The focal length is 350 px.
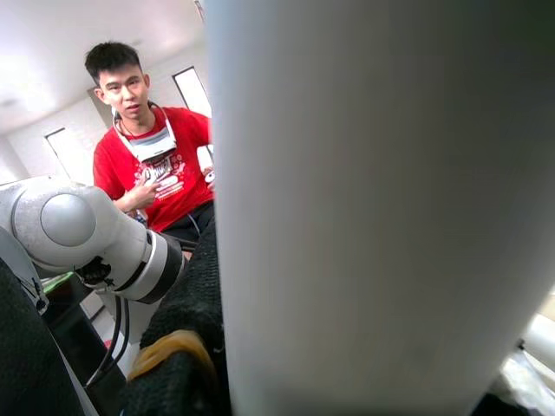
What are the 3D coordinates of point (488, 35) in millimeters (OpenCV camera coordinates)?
(22, -18, 37)

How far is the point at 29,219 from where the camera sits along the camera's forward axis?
24.5cm

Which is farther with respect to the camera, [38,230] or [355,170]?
[38,230]

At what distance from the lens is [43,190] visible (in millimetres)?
257

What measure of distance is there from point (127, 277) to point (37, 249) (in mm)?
78

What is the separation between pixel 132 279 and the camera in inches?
12.22

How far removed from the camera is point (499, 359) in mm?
62

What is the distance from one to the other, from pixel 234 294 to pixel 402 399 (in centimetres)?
3.5

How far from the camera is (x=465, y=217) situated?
4.4 centimetres

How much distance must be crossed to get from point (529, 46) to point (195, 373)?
0.072 m

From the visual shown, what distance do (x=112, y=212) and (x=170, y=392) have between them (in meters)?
0.259

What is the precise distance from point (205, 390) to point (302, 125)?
5.6 cm

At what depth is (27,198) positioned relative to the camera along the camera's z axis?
249 millimetres

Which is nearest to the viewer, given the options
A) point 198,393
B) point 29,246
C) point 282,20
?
point 282,20

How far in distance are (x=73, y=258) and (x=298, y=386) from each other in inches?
10.26

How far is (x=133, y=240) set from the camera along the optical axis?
12.18 inches

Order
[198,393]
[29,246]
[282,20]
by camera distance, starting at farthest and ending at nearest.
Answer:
[29,246] > [198,393] > [282,20]

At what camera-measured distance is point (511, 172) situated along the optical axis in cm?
4.2

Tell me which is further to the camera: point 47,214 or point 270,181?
point 47,214

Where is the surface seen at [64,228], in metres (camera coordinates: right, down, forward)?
(-0.159, 0.018, 0.258)

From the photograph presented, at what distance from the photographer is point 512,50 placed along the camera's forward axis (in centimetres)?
3.7

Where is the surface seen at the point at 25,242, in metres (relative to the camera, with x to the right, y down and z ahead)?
(-0.177, 0.026, 0.242)

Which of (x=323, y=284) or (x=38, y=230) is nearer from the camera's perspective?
(x=323, y=284)
